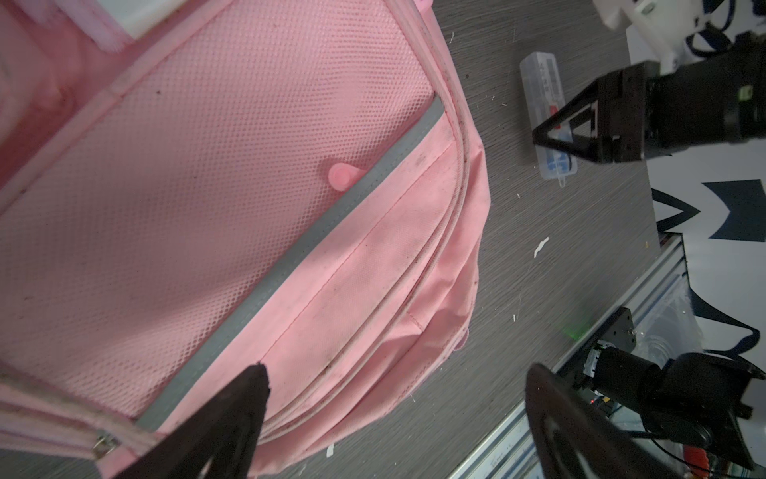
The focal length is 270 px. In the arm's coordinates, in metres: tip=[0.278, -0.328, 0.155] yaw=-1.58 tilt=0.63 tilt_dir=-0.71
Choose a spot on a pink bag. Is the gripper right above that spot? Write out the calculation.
Pink bag: pixel (245, 190)
Spot straight below the gripper: (341, 327)
Error right in the image ≈ -0.047 m
Error up in the image ≈ 0.069 m
Image right, in the arm's axes = (cos(yaw), sin(yaw)) = (cos(-1.58), sin(-1.58)) = (-0.009, -1.000)
Image up, in the arm's axes = (-sin(yaw), cos(yaw)) = (1.000, -0.009)
Move = error right × image right + error up × image up = -0.047 × (-0.009, -1.000) + 0.069 × (1.000, -0.009) = (0.069, 0.046) m
New position = tip + move = (0.278, -0.328) + (0.069, 0.046) = (0.347, -0.282) m
Distance to move = √(0.069² + 0.046²) = 0.083 m
Lined up (within 0.02 m)? 0.083 ≥ 0.02, so no
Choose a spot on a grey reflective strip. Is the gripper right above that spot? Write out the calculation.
Grey reflective strip: pixel (229, 328)
Spot straight below the gripper: (341, 327)
Error right in the image ≈ -0.054 m
Error up in the image ≈ 0.007 m
Image right, in the arm's axes = (cos(yaw), sin(yaw)) = (cos(-1.58), sin(-1.58)) = (-0.009, -1.000)
Image up, in the arm's axes = (-sin(yaw), cos(yaw)) = (1.000, -0.009)
Move = error right × image right + error up × image up = -0.054 × (-0.009, -1.000) + 0.007 × (1.000, -0.009) = (0.007, 0.054) m
New position = tip + move = (0.278, -0.328) + (0.007, 0.054) = (0.285, -0.274) m
Distance to move = √(0.007² + 0.054²) = 0.054 m
Lined up (within 0.02 m)? 0.054 ≥ 0.02, so no
